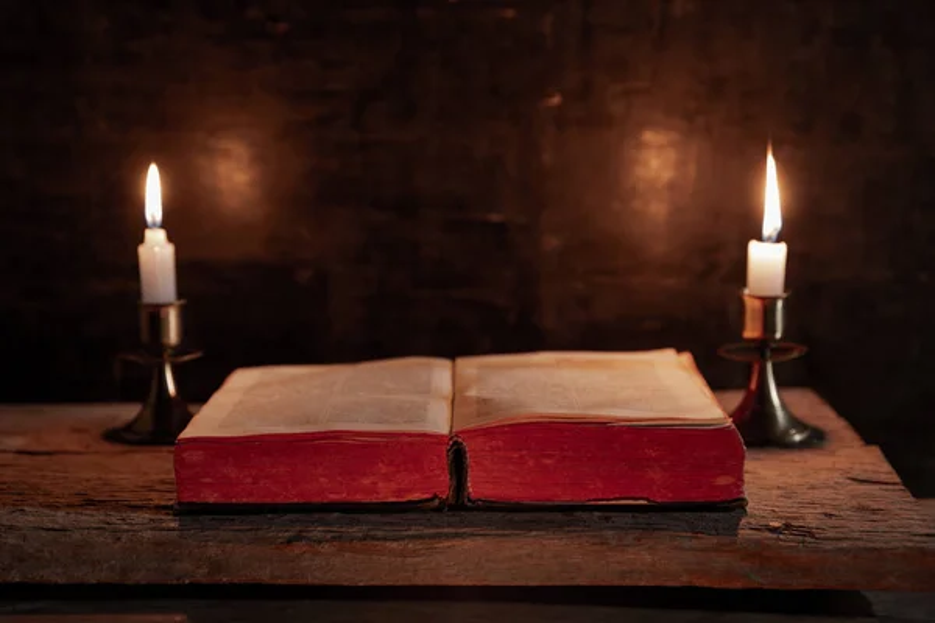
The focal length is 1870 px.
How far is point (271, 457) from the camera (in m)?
0.98
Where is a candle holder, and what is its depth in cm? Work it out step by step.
Pixel: (762, 380)
Edges: (753, 295), (778, 446)
Apparent size = sqrt((778 - 753)^2 + (446 - 295)^2) = 153 px
Physical size ≈ 9.0 cm
Distance from the camera = focal length * physical size / apparent size = 1870 * 9.0 / 153 = 110.0 cm
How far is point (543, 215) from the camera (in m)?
1.19
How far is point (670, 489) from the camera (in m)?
0.98
